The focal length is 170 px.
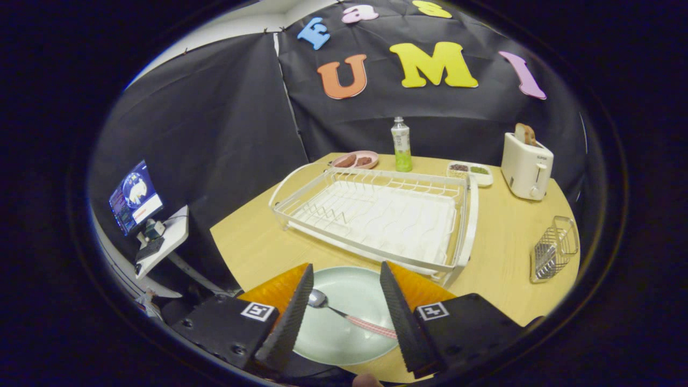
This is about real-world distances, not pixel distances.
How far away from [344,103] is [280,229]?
0.776 m

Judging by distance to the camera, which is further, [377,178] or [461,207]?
[377,178]

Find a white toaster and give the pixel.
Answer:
[527,164]

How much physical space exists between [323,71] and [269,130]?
0.506 m

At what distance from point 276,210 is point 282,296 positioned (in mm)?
324

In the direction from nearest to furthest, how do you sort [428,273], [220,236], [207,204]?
[428,273]
[220,236]
[207,204]

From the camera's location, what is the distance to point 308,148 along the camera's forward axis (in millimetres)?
1073

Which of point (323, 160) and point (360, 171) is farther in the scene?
point (323, 160)

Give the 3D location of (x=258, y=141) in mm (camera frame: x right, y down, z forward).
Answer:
(-499, -357, 811)

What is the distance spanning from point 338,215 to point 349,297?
228mm

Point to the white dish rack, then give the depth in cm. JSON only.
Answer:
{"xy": [376, 215], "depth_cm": 39.0}

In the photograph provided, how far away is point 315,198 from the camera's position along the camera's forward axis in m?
0.500

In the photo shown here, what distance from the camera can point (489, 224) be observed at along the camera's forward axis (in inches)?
11.49

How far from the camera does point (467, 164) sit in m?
0.524

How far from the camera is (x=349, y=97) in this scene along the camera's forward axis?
2.463 feet

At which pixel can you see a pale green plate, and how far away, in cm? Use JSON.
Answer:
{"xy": [349, 290], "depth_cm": 22.9}

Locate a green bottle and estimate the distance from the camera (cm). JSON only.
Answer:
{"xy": [401, 145], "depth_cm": 52.8}

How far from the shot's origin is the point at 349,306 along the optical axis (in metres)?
0.202

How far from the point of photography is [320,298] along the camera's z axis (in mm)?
211

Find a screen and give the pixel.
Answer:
(135, 195)

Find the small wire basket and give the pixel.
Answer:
(553, 250)

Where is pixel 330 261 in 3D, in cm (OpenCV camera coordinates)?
(-3.4, 13.5, 30.2)

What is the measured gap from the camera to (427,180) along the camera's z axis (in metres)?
0.377
